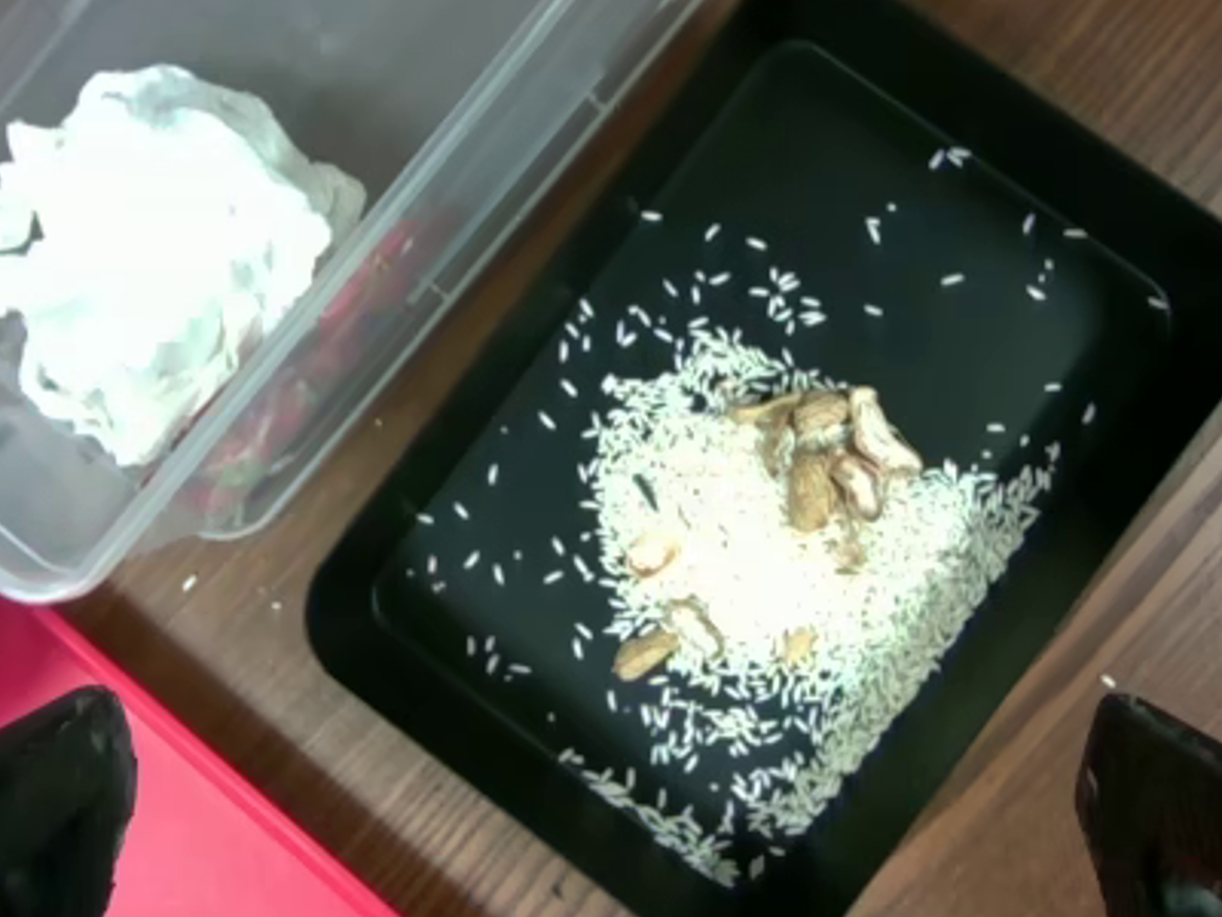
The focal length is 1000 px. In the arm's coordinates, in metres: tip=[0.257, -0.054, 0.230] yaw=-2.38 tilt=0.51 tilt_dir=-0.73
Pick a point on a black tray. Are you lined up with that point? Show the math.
Black tray: pixel (835, 90)
Where the gripper would land: (639, 539)
Offset right in the picture ~ 0.066 m
Offset up in the picture ~ 0.152 m
Picture right, in the arm's axes = (cos(yaw), sin(yaw)) = (cos(-2.38), sin(-2.38)) = (-0.724, -0.690)
Picture up, in the arm's axes = (-sin(yaw), cos(yaw)) = (0.690, -0.724)
Move = offset right * picture right + offset up * picture up = 0.066 * (-0.724, -0.690) + 0.152 * (0.690, -0.724) = (0.057, -0.156) m
Goal = tip + move = (0.257, -0.054) + (0.057, -0.156) = (0.314, -0.210) m
Length of the move = sqrt(0.057**2 + (-0.156)**2) = 0.166 m
Lined up (within 0.02 m)? 0.166 >= 0.02, so no
